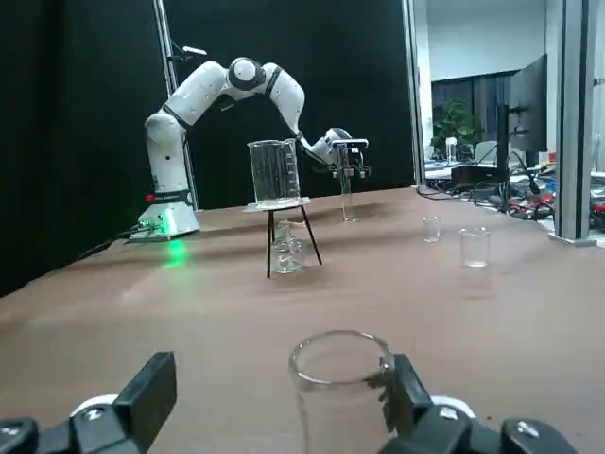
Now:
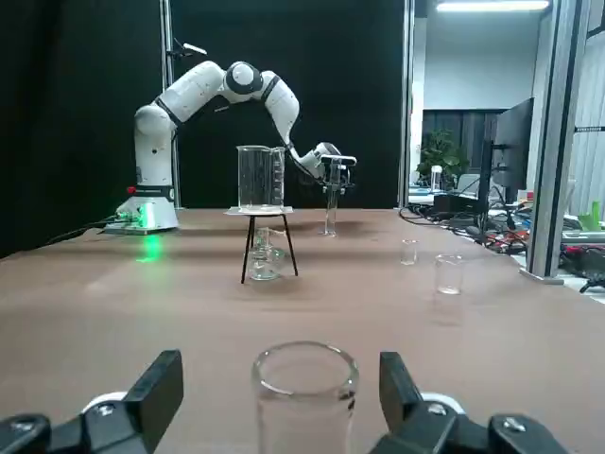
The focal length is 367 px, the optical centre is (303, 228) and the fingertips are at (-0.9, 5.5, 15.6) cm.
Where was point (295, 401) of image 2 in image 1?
[333, 390]
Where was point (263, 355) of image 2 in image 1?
[298, 347]
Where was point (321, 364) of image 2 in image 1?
[356, 352]
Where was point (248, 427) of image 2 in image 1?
[287, 419]
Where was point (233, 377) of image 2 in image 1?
[267, 371]
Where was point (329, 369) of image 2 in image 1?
[363, 356]
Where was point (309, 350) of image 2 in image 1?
[343, 339]
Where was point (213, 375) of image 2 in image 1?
[246, 372]
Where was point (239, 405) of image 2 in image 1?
[275, 397]
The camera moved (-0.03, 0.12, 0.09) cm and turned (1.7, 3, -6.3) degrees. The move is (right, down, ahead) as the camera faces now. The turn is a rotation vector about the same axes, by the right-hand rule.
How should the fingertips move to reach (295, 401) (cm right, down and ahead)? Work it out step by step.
Same point in image 1: (333, 390)
Lens distortion: small
With the camera's turn undone = (333, 390) rotated by (-1.7, -3, 6.3) degrees = (295, 404)
Disparity in y = 404 − 401 = 3 px, too small to triangulate
Estimated depth ≈ 11.5 cm
Right of the camera = (x − centre x) × depth ÷ focal length = (295 − 303) × 11.5 ÷ 367 = -0.3 cm
Down from the camera = (y − centre y) × depth ÷ focal length = (401 − 228) × 11.5 ÷ 367 = 5.4 cm
Offset = (right, down, depth) − fingertips = (-0.3, 5.4, 11.5) − (-0.9, 5.5, 15.6) = (0.6, -0.1, -4.1) cm
Would the fingertips close on that exact spot? maybe
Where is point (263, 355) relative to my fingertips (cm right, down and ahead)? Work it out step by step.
Same point in image 1: (298, 347)
Lens distortion: small
With the camera's turn undone = (298, 347) rotated by (-1.7, -3, 6.3) degrees = (265, 357)
Disparity in x = 265 − 263 = 2 px, too small to triangulate
Estimated depth ≈ 14.0 cm
Right of the camera = (x − centre x) × depth ÷ focal length = (263 − 303) × 14.0 ÷ 367 = -1.5 cm
Down from the camera = (y − centre y) × depth ÷ focal length = (355 − 228) × 14.0 ÷ 367 = 4.8 cm
Offset = (right, down, depth) − fingertips = (-1.5, 4.8, 14.0) − (-0.9, 5.5, 15.6) = (-0.6, -0.7, -1.6) cm
Would the fingertips close on that exact spot? yes
